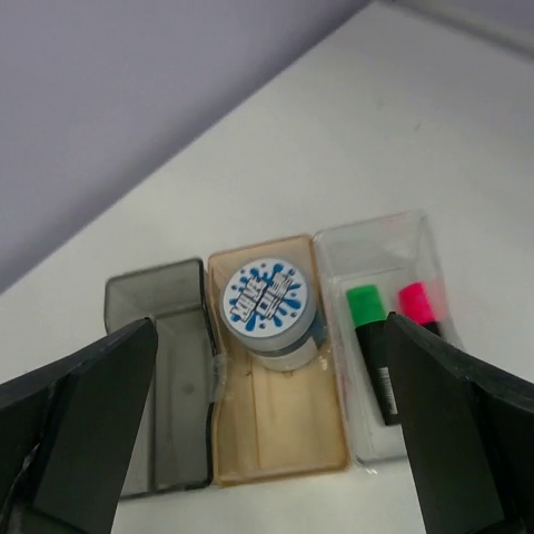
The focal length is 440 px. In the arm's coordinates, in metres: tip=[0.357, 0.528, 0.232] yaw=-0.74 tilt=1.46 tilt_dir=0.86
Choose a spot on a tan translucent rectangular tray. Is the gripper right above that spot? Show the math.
Tan translucent rectangular tray: at (278, 427)
Going straight down, the gripper lands at: (331, 442)
Gap right in the picture ~ -0.038 m
Gap up in the picture ~ 0.012 m
Picture right, in the arm's axes = (cos(yaw), sin(yaw)) = (cos(-0.74), sin(-0.74)) = (0.738, -0.674)
Picture up, in the arm's axes = (-sin(yaw), cos(yaw)) = (0.674, 0.738)
Move = gap right * picture right + gap up * picture up = -0.038 * (0.738, -0.674) + 0.012 * (0.674, 0.738) = (-0.020, 0.034) m
New position = tip + move = (0.357, 0.528) + (-0.020, 0.034) = (0.337, 0.562) m
Length of the move = sqrt((-0.020)**2 + 0.034**2) = 0.039 m
Lined up (within 0.02 m)? 0.039 >= 0.02, so no
